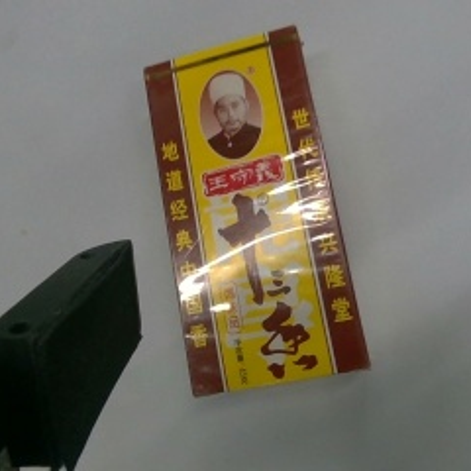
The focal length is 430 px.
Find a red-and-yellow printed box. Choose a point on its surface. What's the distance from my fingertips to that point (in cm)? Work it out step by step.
Where the fingertips would meet: pixel (307, 263), depth ≈ 11.4 cm
Red-and-yellow printed box: pixel (263, 279), depth ≈ 14.0 cm
Forward = object depth − fingertip depth = 14.0 − 11.4 = 2.6 cm
Right of the fingertips ≈ -1.2 cm
Down from the fingertips ≈ 0.7 cm
Distance = √(forward² + right² + down²) = √(2.6² + (-1.2)² + 0.7²) = 2.9 cm
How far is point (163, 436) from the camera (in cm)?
16.4
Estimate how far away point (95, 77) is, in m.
0.188
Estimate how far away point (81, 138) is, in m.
0.186
